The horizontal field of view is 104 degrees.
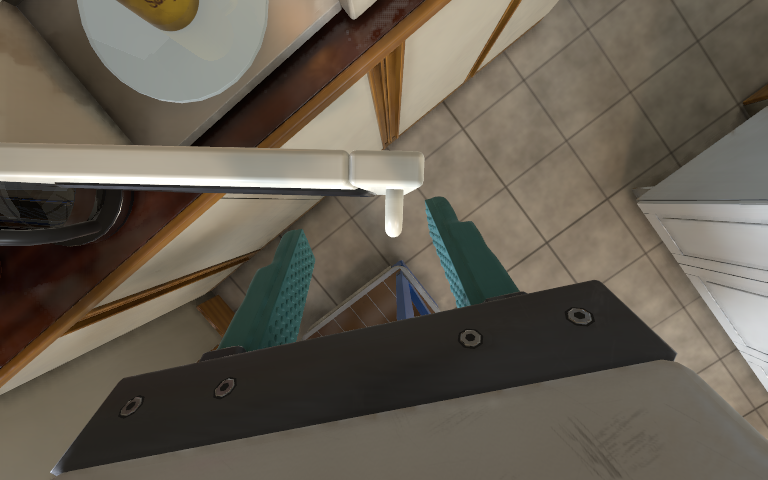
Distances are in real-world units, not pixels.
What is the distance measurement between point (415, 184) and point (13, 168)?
229 millimetres

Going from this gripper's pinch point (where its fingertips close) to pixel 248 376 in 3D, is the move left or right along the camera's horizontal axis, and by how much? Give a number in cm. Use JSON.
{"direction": "left", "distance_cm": 2.0}

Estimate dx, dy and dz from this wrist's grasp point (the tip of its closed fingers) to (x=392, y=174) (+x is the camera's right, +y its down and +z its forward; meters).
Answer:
(0.013, -0.031, 0.012)

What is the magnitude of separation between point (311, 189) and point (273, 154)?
0.06m

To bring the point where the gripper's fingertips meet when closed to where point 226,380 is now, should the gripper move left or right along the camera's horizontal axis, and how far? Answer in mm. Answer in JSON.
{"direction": "left", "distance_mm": 24}

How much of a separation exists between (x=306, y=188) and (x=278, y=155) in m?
0.06

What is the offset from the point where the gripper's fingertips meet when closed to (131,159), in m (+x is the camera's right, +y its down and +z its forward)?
(-0.133, -0.041, 0.016)

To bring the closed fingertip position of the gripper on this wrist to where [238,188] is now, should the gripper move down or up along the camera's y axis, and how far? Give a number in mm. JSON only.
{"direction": "up", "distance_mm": 34}

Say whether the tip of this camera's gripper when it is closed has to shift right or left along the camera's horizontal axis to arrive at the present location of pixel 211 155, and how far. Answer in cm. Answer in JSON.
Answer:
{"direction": "left", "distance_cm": 8.7}

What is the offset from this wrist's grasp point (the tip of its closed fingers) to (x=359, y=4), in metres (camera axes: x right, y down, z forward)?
(-0.021, -0.279, 0.210)

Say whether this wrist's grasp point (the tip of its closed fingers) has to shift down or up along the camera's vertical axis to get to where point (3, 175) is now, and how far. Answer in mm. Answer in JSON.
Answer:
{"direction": "up", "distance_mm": 33}

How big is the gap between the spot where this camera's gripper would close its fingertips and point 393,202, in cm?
5.2

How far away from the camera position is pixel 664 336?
1351 mm

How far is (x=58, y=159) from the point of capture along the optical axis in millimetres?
170

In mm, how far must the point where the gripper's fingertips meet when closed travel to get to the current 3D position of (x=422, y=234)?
1189

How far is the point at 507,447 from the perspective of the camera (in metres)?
0.04

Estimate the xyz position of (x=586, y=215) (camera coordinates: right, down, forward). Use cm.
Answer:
(87.2, -10.6, 129.4)

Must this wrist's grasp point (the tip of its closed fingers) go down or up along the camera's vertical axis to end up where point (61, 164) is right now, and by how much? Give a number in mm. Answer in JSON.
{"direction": "up", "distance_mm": 38}

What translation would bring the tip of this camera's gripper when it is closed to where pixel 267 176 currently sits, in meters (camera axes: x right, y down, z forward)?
(-0.057, -0.031, 0.015)

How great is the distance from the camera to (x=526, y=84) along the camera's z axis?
123.4cm
